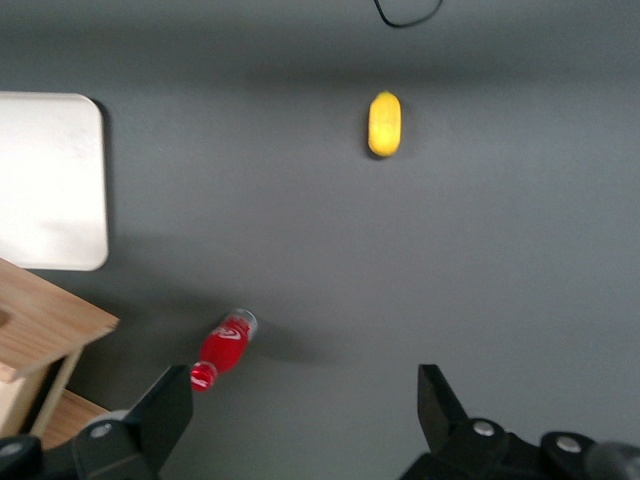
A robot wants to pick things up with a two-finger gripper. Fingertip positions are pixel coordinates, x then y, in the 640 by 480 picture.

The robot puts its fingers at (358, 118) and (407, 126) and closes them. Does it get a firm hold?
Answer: Yes

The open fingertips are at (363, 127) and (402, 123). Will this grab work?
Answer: Yes

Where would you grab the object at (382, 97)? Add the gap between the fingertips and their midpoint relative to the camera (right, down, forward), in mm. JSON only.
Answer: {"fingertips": [[362, 126], [404, 124]], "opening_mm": 61, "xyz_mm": [85, -166, 558]}

